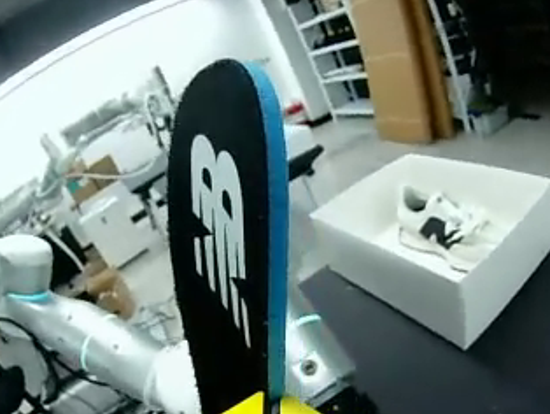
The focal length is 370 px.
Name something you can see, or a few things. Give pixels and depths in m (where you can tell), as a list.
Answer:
- insole [228,237]
- shoebox [465,290]: 0.421 m

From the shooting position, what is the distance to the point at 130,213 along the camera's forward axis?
3.56 meters

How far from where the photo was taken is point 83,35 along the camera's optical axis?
3736mm

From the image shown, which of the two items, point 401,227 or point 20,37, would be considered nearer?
point 401,227

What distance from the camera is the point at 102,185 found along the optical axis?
12.804ft

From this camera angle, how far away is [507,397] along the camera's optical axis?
0.37 meters

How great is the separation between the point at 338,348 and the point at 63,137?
126.3 cm

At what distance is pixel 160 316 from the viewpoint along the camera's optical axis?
235.6 cm

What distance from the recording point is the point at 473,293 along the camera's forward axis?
43.5cm

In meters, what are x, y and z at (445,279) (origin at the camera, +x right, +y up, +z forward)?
(0.222, -0.089, 0.439)

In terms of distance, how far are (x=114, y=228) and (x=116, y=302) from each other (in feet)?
3.75

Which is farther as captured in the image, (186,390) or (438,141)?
(438,141)

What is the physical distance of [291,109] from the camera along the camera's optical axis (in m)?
5.08

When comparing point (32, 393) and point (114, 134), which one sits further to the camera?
point (114, 134)

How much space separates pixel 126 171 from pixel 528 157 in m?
4.00

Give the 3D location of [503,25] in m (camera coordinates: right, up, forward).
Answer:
(2.390, 2.042, 3.078)

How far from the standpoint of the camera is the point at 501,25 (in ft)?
9.96

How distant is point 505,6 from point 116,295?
15.567 ft
